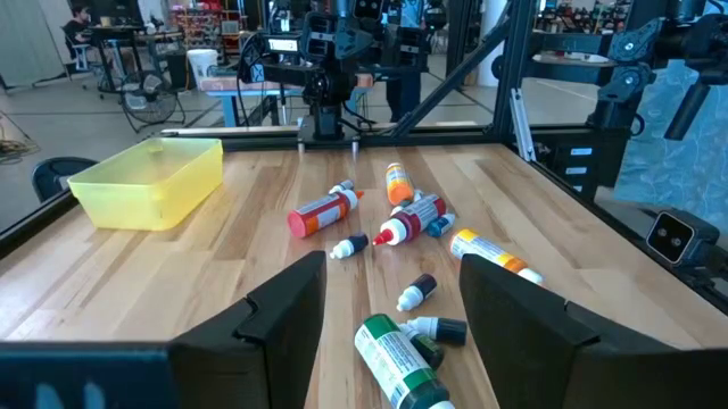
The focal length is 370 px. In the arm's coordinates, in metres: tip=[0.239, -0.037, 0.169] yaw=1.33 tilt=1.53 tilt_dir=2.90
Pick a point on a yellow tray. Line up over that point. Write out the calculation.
Yellow tray: pixel (142, 189)
Spot straight below the gripper: below the image
Offset right in the image ≈ -0.274 m
Offset up in the image ≈ 0.311 m
Image right, in the arm's axes = (cos(yaw), sin(yaw)) = (cos(1.33), sin(1.33)) = (0.238, 0.971)
Image up, in the arm's axes = (-sin(yaw), cos(yaw)) = (-0.971, 0.238)
Move = offset right * image right + offset up * image up = -0.274 * (0.238, 0.971) + 0.311 * (-0.971, 0.238) = (-0.367, -0.192) m
New position = tip + move = (0.239, -0.037) + (-0.367, -0.192) = (-0.128, -0.229) m
Distance to move = sqrt((-0.367)^2 + (-0.192)^2) = 0.414 m
Lined up before moving (within 0.02 m)? 0.414 >= 0.02, so no
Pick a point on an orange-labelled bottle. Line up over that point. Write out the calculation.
Orange-labelled bottle: pixel (400, 189)
Spot straight below the gripper: below the image
Offset right in the image ≈ 0.036 m
Offset up in the image ≈ 0.393 m
Image right, in the arm's axes = (cos(yaw), sin(yaw)) = (cos(1.33), sin(1.33)) = (0.238, 0.971)
Image up, in the arm's axes = (-sin(yaw), cos(yaw)) = (-0.971, 0.238)
Move = offset right * image right + offset up * image up = 0.036 * (0.238, 0.971) + 0.393 * (-0.971, 0.238) = (-0.373, 0.128) m
New position = tip + move = (0.239, -0.037) + (-0.373, 0.128) = (-0.134, 0.091) m
Distance to move = sqrt((-0.373)^2 + 0.128^2) = 0.394 m
Lined up before moving (within 0.02 m)? 0.394 >= 0.02, so no
